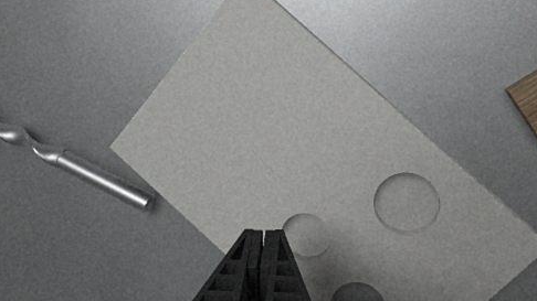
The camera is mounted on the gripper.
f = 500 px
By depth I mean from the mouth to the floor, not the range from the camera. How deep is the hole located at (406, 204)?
0.5 centimetres.

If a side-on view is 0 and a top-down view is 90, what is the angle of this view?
72 deg.

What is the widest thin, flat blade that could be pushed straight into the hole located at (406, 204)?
2.2 centimetres.

